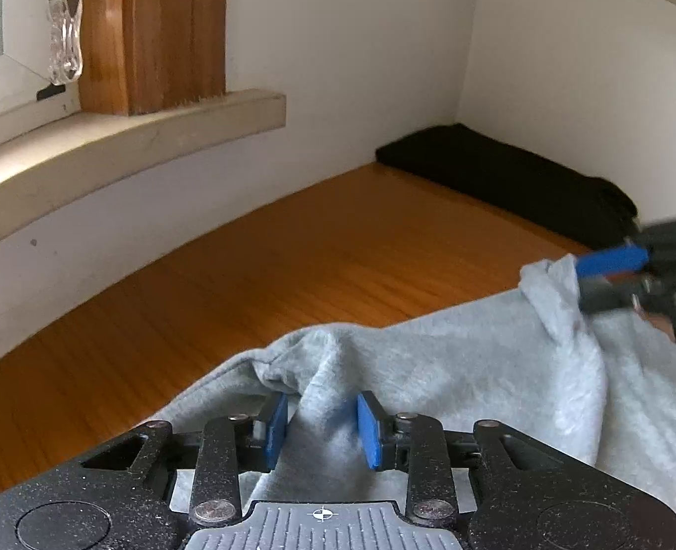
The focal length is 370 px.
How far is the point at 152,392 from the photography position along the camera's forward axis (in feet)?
0.57

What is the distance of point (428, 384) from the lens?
16.0 cm

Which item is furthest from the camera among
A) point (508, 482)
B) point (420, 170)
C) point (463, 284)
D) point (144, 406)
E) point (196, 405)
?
point (420, 170)

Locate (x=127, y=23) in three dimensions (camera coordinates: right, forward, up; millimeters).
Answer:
(-121, 155, 154)

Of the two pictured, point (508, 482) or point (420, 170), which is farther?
point (420, 170)

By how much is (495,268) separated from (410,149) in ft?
0.84

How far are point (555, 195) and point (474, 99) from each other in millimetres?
297

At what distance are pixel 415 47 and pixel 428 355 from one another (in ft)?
1.49

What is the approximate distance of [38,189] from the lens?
0.14 meters

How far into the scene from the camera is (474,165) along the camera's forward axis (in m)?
0.49

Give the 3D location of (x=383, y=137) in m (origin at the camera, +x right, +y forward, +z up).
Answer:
(0.063, 0.476, 0.186)

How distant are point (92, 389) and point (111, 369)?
1.8 centimetres

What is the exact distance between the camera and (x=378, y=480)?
125 mm

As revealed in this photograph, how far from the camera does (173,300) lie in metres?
0.23

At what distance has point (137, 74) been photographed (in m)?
0.18

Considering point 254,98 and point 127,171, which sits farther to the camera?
point 254,98

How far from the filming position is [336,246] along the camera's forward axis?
30.3cm

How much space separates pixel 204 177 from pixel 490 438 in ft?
0.86

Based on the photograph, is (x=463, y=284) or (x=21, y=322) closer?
(x=21, y=322)

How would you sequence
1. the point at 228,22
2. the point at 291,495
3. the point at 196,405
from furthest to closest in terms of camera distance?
the point at 228,22 > the point at 196,405 > the point at 291,495

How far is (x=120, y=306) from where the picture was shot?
0.22m

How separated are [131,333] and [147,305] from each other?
0.084ft

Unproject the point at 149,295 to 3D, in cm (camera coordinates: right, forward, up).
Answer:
(-12.9, 23.2, -1.2)
